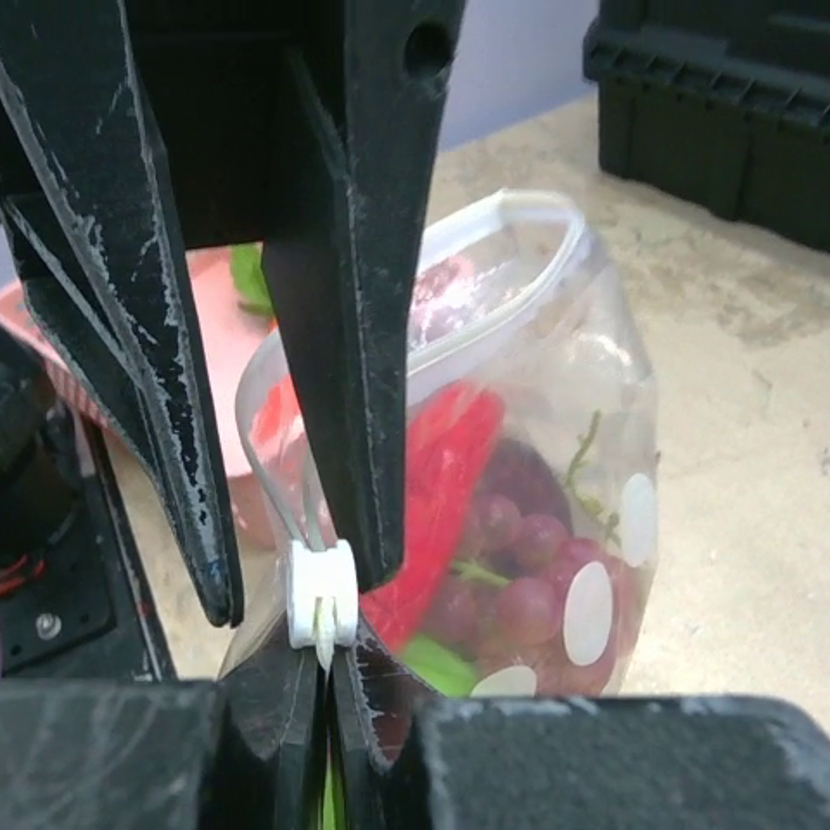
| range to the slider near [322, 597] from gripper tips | 36 millimetres. |
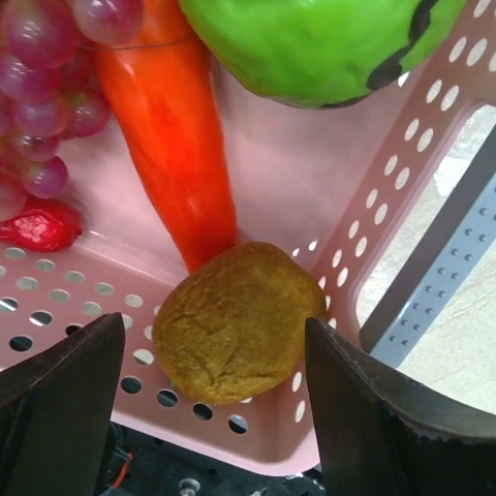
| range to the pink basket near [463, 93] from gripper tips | 108 millimetres. |
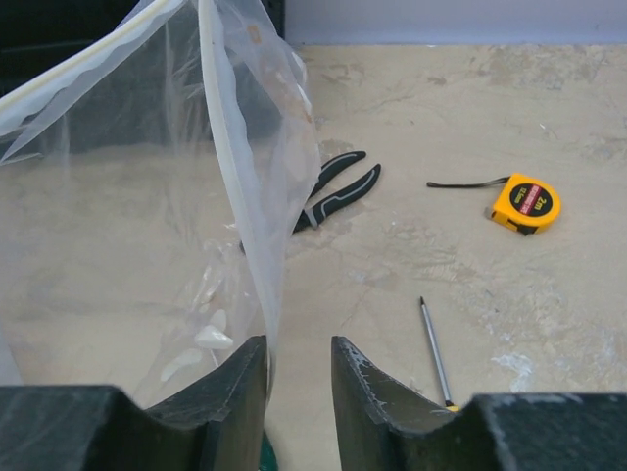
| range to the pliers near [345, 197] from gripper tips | 320 millimetres. |
